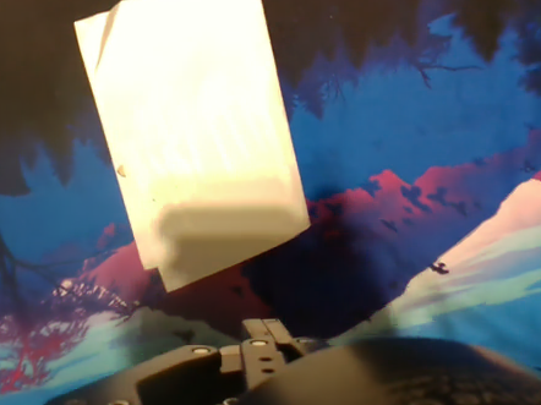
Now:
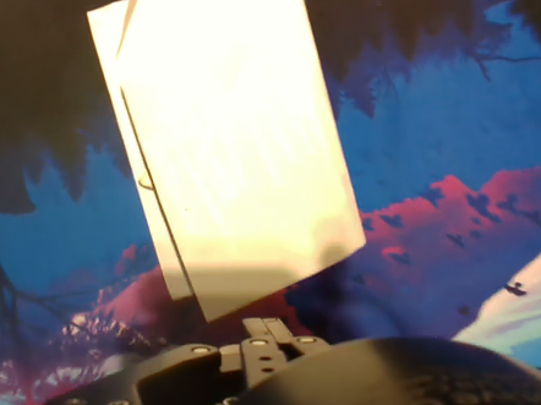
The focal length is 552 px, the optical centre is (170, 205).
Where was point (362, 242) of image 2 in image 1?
[307, 226]
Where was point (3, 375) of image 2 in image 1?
[4, 326]
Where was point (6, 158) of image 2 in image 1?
[5, 148]
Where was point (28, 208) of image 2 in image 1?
[24, 191]
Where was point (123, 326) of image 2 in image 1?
[103, 290]
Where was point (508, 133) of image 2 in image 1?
[442, 134]
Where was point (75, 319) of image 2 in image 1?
[63, 284]
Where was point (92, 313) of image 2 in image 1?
[78, 279]
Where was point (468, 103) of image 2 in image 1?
[407, 107]
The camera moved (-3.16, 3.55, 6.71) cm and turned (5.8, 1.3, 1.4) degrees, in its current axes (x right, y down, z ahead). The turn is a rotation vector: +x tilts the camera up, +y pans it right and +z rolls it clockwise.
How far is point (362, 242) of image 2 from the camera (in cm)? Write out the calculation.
In image 1: (307, 226)
Lens distortion: small
Corrected for the turn = (307, 226) rotated by (-5.8, -1.3, -1.4) degrees = (296, 279)
Shift in x = 296 − 362 = -66 px
Pixels from centre = 296 − 170 = 126 px
Depth = (focal length × move right − pixels from centre × move ahead) ÷ shift = (552 × (-3.16) − 126 × 6.71) ÷ (-66) = (-1744.32 − 845.46) ÷ (-66) = -2589.78 ÷ (-66) = 39.2 cm
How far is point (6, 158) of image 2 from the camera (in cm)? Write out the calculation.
In image 1: (5, 148)
Lens distortion: small
Corrected for the turn = (5, 148) rotated by (-5.8, -1.3, -1.4) degrees = (-9, 208)
Shift in y = 208 − 158 = 50 px
Pixels from centre = 208 − 205 = 3 px
Depth = (focal length × move down − pixels from centre × move ahead) ÷ shift = (552 × 3.55 − 3 × 6.71) ÷ 50 = (1959.6 − 20.13) ÷ 50 = 1939.47 ÷ 50 = 38.8 cm
